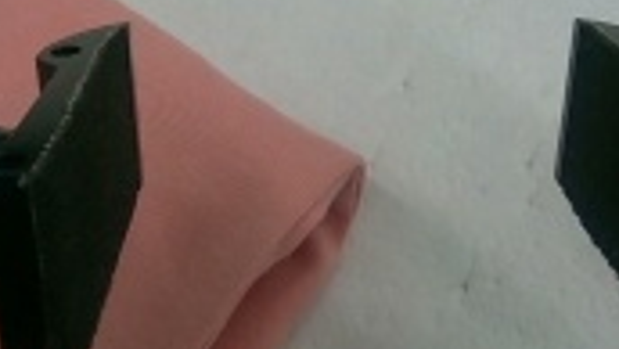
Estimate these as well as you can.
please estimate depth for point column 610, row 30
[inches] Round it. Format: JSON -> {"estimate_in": 4}
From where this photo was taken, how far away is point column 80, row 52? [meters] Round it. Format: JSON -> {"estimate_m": 0.09}
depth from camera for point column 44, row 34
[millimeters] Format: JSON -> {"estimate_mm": 158}
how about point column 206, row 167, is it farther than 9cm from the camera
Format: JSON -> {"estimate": true}
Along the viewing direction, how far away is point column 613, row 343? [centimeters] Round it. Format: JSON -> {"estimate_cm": 13}
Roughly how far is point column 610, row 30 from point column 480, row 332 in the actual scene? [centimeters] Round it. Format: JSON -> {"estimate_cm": 6}
